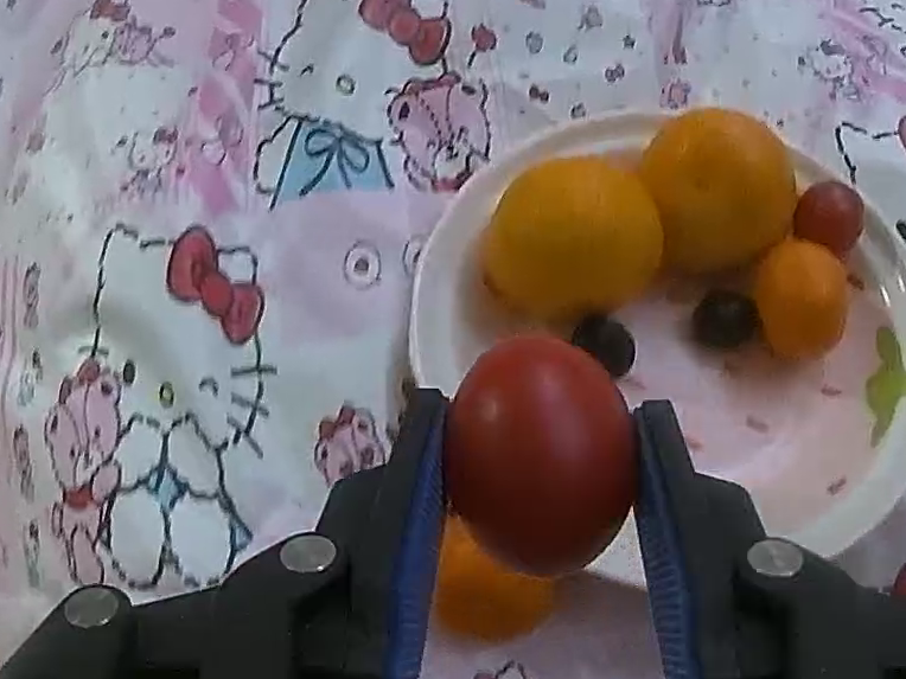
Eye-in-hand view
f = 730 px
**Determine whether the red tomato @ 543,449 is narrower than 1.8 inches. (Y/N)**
Y

